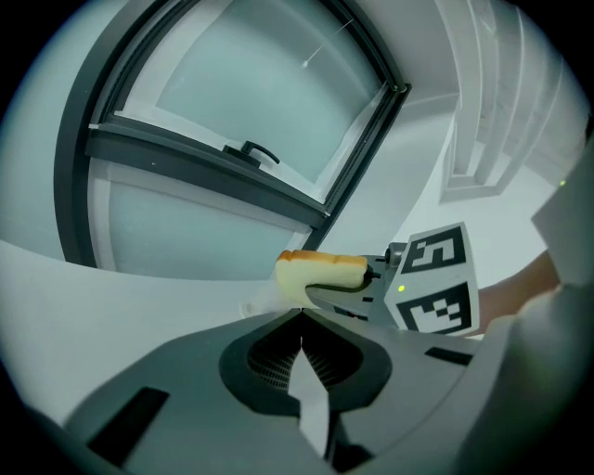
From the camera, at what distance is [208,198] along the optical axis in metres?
0.38

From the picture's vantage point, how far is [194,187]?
34.0 cm

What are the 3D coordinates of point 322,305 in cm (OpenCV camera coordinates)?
(3.0, 8.3, 16.1)

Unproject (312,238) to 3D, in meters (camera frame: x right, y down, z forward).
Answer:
(0.069, 0.004, 0.670)

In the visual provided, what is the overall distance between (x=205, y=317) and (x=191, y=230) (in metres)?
0.37

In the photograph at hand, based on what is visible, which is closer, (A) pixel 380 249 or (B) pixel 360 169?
(A) pixel 380 249

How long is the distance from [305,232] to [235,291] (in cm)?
49.6

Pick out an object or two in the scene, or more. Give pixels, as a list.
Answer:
- bread (319, 272)

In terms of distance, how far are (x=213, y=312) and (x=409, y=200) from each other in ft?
1.99

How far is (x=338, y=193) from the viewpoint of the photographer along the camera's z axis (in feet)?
1.87

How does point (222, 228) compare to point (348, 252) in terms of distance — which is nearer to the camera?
point (222, 228)

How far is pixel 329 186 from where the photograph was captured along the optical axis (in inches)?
22.94

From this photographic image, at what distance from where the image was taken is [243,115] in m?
0.31

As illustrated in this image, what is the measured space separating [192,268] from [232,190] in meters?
0.36

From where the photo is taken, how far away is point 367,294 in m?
0.14

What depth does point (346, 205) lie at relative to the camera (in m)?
0.58

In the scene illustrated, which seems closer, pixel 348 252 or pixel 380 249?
pixel 380 249

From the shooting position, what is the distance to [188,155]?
252 millimetres
